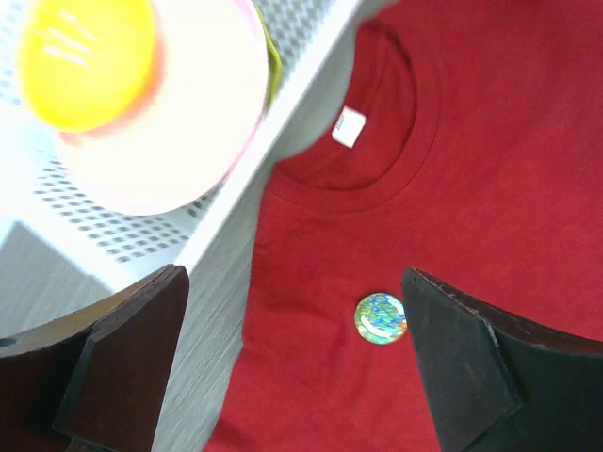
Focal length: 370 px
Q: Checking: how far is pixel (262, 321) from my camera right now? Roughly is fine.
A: 0.33m
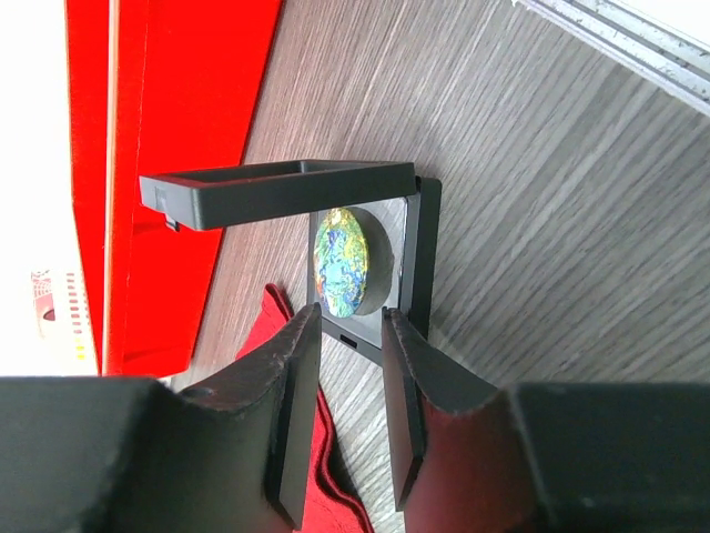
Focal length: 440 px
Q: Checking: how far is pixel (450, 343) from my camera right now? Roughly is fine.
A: 0.14m
